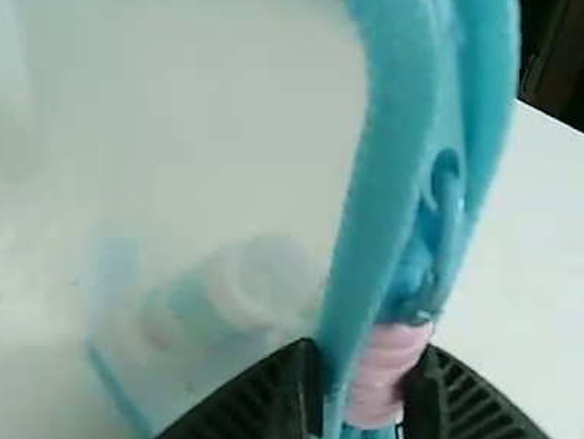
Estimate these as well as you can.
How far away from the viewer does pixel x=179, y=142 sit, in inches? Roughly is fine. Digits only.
17
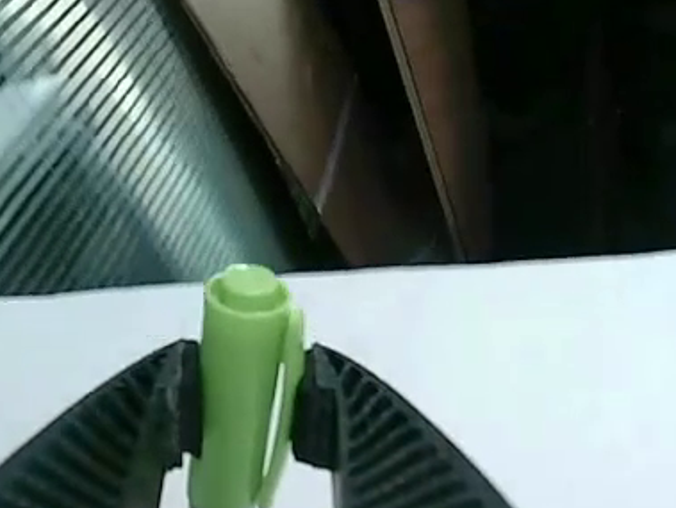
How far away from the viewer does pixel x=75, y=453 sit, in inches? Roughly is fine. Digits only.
4
